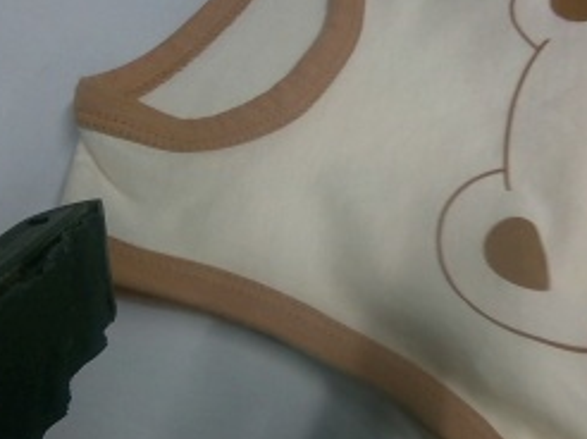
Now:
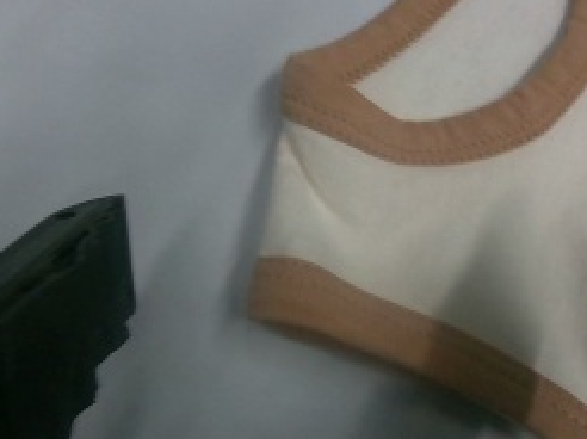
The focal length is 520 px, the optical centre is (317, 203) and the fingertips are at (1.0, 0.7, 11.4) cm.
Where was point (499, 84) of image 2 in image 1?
[266, 83]
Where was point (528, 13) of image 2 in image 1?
[292, 25]
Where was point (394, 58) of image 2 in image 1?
[179, 72]
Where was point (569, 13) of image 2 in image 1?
[326, 22]
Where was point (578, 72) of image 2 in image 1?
[327, 67]
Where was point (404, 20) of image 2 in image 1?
[187, 42]
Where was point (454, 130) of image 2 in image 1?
[225, 121]
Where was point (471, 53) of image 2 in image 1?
[243, 62]
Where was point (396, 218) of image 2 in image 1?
[174, 193]
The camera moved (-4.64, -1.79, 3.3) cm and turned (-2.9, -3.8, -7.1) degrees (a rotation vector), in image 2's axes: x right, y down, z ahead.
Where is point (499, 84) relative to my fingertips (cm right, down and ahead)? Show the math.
Same point in image 1: (266, 83)
Lens distortion: small
Without the rotation = (266, 83) rotated by (2.9, 3.8, 7.1) degrees = (317, 52)
Shift in x = 317 − 499 = -182 px
Pixels from centre = 317 − 317 = 0 px
Depth = (focal length × move right − pixels from centre × move ahead) / shift = (520 × (-4.64) − 0 × 3.3) / (-182) = (-2412.8 − 0) / (-182) = -2412.8 / (-182) = 13.3 cm
Right of the camera = (x − centre x) × depth / focal length = (499 − 317) × 13.3 / 520 = 4.7 cm
Down from the camera = (y − centre y) × depth / focal length = (84 − 203) × 13.3 / 520 = -3.0 cm
From the fingertips = (right, down, depth) − fingertips = (4.7, -3.0, 13.3) − (1.0, 0.7, 11.4) = (3.7, -3.7, 1.9) cm
Would the fingertips close on that exact spot? no
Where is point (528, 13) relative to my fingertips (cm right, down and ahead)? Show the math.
Same point in image 1: (292, 25)
Lens distortion: small
Without the rotation = (292, 25) rotated by (2.9, 3.8, 7.1) degrees = (351, -5)
Shift in x = 351 − 528 = -177 px
Pixels from centre = 351 − 317 = 34 px
Depth = (focal length × move right − pixels from centre × move ahead) / shift = (520 × (-4.64) − 34 × 3.3) / (-177) = (-2412.8 − 112.2) / (-177) = -2525 / (-177) = 14.3 cm
Right of the camera = (x − centre x) × depth / focal length = (528 − 317) × 14.3 / 520 = 5.8 cm
Down from the camera = (y − centre y) × depth / focal length = (13 − 203) × 14.3 / 520 = -5.2 cm
From the fingertips = (right, down, depth) − fingertips = (5.8, -5.2, 14.3) − (1.0, 0.7, 11.4) = (4.8, -5.9, 2.9) cm
Would the fingertips close on that exact spot? no
